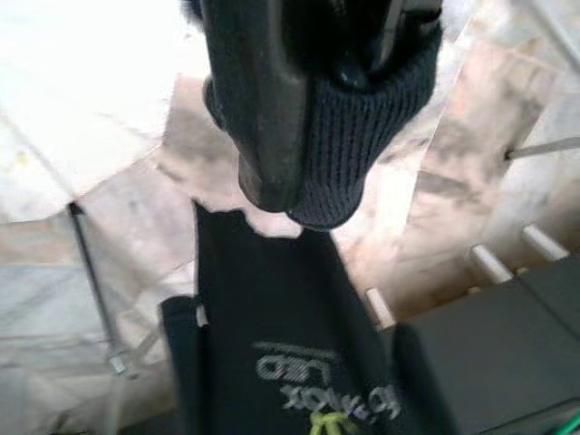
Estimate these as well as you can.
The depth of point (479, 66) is 86.2 cm.
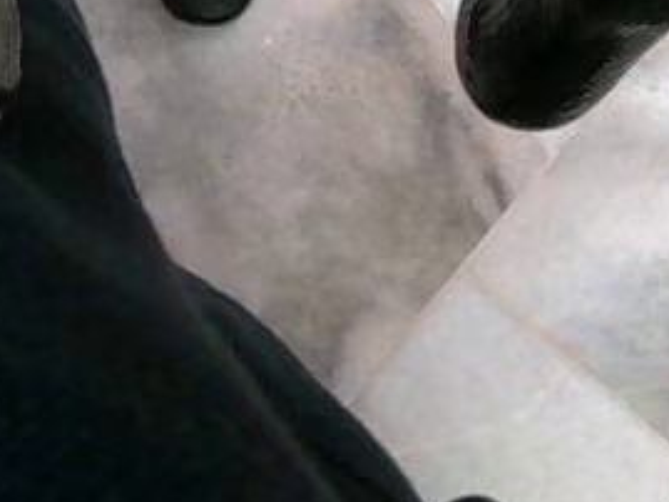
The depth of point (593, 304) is 70.0 cm.
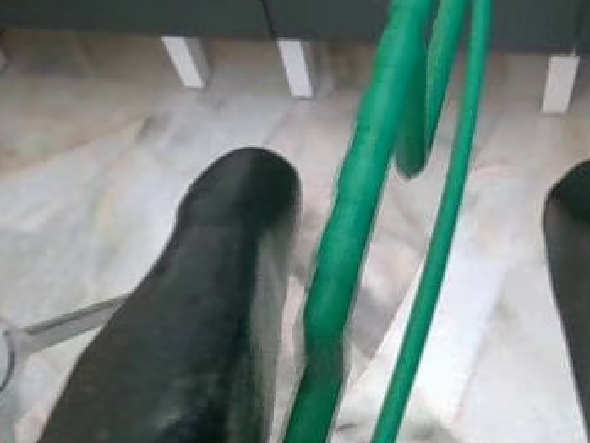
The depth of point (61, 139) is 113.9 cm.
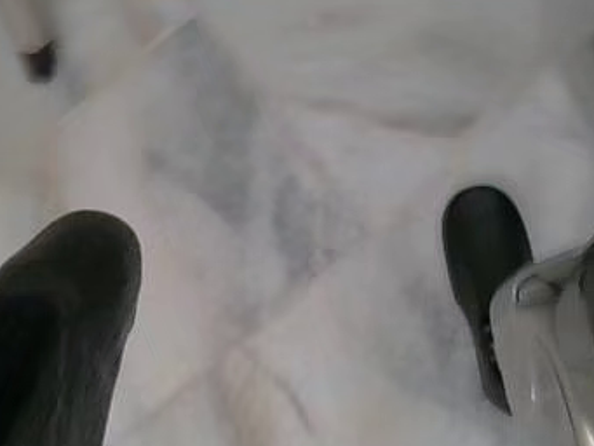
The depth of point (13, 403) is 6.2 cm.
